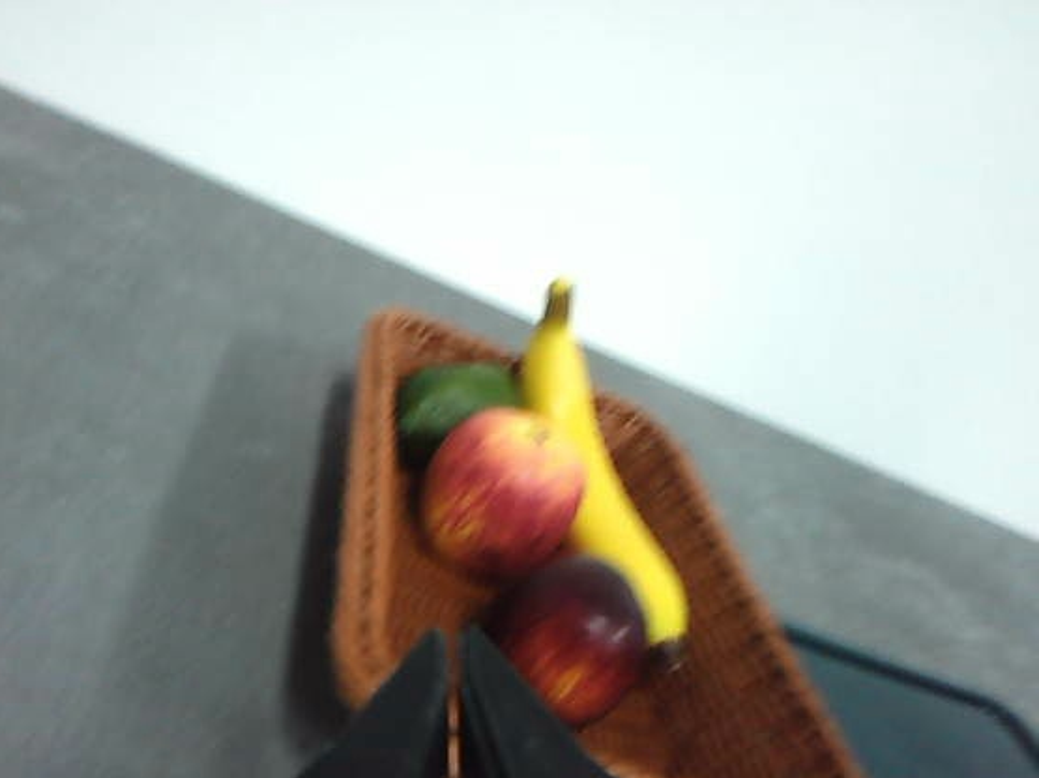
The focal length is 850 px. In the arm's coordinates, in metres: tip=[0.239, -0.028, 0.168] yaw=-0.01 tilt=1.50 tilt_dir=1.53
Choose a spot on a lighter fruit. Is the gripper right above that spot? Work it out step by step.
Lighter fruit: at (500, 490)
Spot straight below the gripper: below the image
Gap right in the image ~ 0.051 m
Gap up in the image ~ 0.212 m
Image right, in the arm's axes = (cos(yaw), sin(yaw)) = (cos(-0.01), sin(-0.01)) = (1.000, -0.010)
Image up, in the arm's axes = (-sin(yaw), cos(yaw)) = (0.010, 1.000)
Move = gap right * image right + gap up * image up = 0.051 * (1.000, -0.010) + 0.212 * (0.010, 1.000) = (0.053, 0.211) m
Target = tip + move = (0.239, -0.028) + (0.053, 0.211) = (0.292, 0.183) m
Distance to move = sqrt(0.053**2 + 0.211**2) = 0.218 m
Lined up (within 0.02 m)? 0.218 >= 0.02, so no
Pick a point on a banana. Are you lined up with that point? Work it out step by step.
Banana: at (599, 487)
Spot straight below the gripper: below the image
Gap right in the image ~ 0.109 m
Gap up in the image ~ 0.270 m
Image right, in the arm's axes = (cos(yaw), sin(yaw)) = (cos(-0.01), sin(-0.01)) = (1.000, -0.010)
Image up, in the arm's axes = (-sin(yaw), cos(yaw)) = (0.010, 1.000)
Move = gap right * image right + gap up * image up = 0.109 * (1.000, -0.010) + 0.270 * (0.010, 1.000) = (0.112, 0.269) m
Target = tip + move = (0.239, -0.028) + (0.112, 0.269) = (0.351, 0.241) m
Distance to move = sqrt(0.112**2 + 0.269**2) = 0.291 m
Lined up (within 0.02 m)? 0.291 >= 0.02, so no
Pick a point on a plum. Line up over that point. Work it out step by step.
Plum: at (571, 638)
Spot straight below the gripper: below the image
Gap right in the image ~ 0.080 m
Gap up in the image ~ 0.142 m
Image right, in the arm's axes = (cos(yaw), sin(yaw)) = (cos(-0.01), sin(-0.01)) = (1.000, -0.010)
Image up, in the arm's axes = (-sin(yaw), cos(yaw)) = (0.010, 1.000)
Move = gap right * image right + gap up * image up = 0.080 * (1.000, -0.010) + 0.142 * (0.010, 1.000) = (0.081, 0.141) m
Target = tip + move = (0.239, -0.028) + (0.081, 0.141) = (0.320, 0.113) m
Distance to move = sqrt(0.081**2 + 0.141**2) = 0.163 m
Lined up before the move (within 0.02 m)? 0.163 >= 0.02, so no
